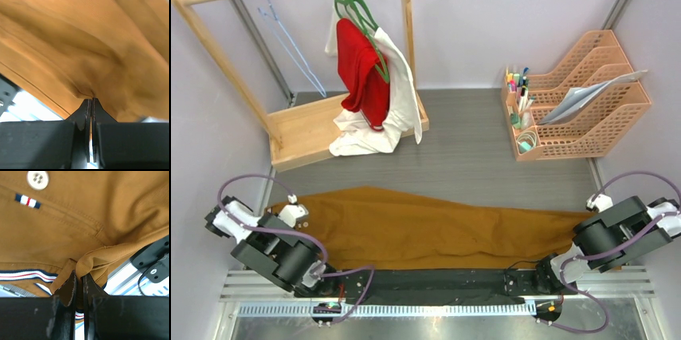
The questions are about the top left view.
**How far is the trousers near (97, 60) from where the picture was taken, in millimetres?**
153mm

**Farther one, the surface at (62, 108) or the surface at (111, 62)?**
the surface at (62, 108)

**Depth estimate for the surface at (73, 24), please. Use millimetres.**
139mm

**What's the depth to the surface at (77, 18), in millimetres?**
134mm

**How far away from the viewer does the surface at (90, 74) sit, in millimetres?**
159mm

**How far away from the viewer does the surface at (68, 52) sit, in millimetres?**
155mm

